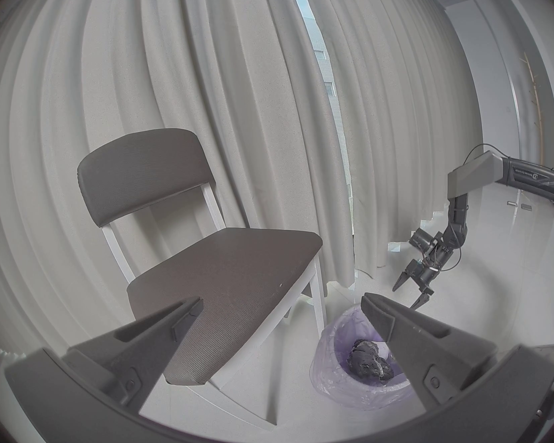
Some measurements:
Question: Which would the camera see as farther away: the point at (283, 134) or the point at (190, 361)?
Options: the point at (283, 134) | the point at (190, 361)
Answer: the point at (283, 134)

Question: Does the gap between the lens and the point at (215, 357) exceed 0.3 m?
Options: Yes | No
Answer: No

Question: What is the depth value of the point at (200, 231)?
Options: 0.645 m | 0.074 m | 0.153 m | 0.314 m
Answer: 0.645 m

Question: Work out which of the point at (245, 262) and the point at (319, 167) is closer to the camera.
Options: the point at (319, 167) | the point at (245, 262)
Answer: the point at (245, 262)

Question: Length of the straight line joining the point at (254, 346) and the point at (283, 134)?
Options: 0.555 m | 0.377 m
Answer: 0.555 m

